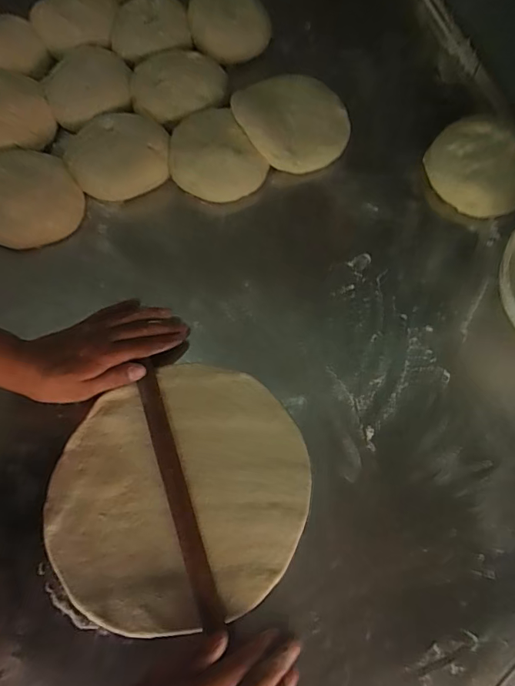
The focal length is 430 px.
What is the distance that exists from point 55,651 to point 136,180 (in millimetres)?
533

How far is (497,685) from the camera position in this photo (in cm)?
36.4

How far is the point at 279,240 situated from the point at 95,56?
1.379 ft

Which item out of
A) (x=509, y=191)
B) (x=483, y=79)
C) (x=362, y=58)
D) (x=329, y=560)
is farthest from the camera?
(x=362, y=58)

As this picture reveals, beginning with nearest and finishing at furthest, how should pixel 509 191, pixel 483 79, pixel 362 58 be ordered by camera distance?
pixel 509 191 < pixel 483 79 < pixel 362 58

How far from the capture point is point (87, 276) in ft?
1.91

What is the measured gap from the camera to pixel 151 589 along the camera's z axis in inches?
16.30

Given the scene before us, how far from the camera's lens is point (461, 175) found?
0.53 m

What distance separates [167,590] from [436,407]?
334mm

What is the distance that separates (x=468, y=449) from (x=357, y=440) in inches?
4.66

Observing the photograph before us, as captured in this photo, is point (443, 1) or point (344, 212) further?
point (443, 1)

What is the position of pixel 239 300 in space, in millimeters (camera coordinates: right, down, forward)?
(-21, -52, 543)

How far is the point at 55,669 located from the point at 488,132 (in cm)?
75.4

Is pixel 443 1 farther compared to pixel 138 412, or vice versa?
pixel 443 1

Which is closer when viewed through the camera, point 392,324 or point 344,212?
point 392,324

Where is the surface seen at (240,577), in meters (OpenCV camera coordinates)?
(-0.016, 0.231, 0.414)

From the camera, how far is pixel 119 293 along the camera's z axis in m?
0.58

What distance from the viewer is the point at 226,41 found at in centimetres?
68.9

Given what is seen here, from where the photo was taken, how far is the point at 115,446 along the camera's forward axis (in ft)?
1.55

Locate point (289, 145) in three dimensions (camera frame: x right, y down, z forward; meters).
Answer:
(0.045, -0.265, 0.590)

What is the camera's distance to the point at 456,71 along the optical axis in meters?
0.62

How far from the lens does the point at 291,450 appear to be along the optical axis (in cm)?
45.8

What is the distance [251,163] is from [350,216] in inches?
5.97
